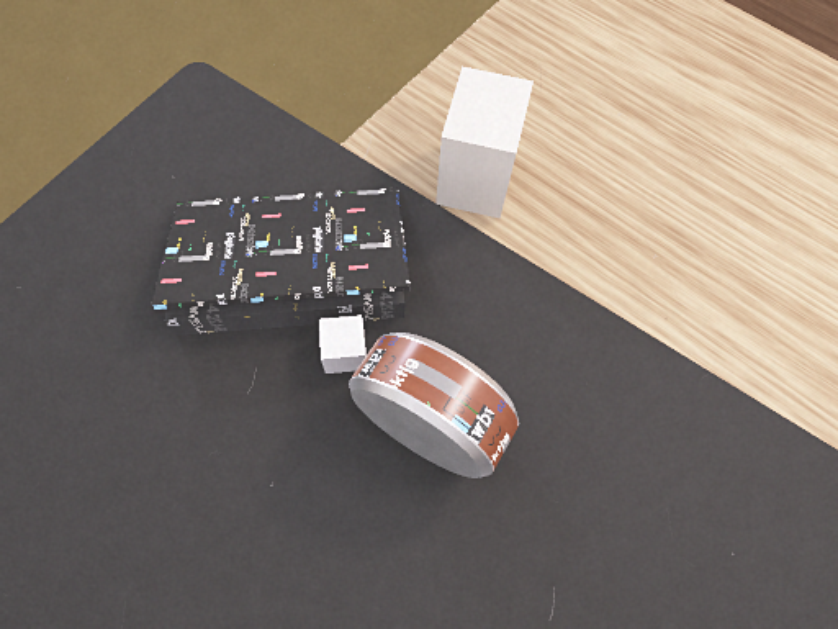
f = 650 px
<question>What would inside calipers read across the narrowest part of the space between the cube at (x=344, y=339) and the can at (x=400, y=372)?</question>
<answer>0.01 meters</answer>
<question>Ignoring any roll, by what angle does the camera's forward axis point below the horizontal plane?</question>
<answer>66 degrees</answer>
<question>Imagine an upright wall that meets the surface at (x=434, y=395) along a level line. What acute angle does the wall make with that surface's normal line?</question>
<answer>4 degrees</answer>
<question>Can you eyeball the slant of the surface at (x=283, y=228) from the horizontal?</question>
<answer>19 degrees</answer>
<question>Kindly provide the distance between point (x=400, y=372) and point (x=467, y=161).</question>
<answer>0.15 meters</answer>
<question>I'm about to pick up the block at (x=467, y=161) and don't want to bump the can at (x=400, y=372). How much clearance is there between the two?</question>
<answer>0.12 meters</answer>
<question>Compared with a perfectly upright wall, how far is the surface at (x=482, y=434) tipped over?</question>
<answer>45 degrees</answer>
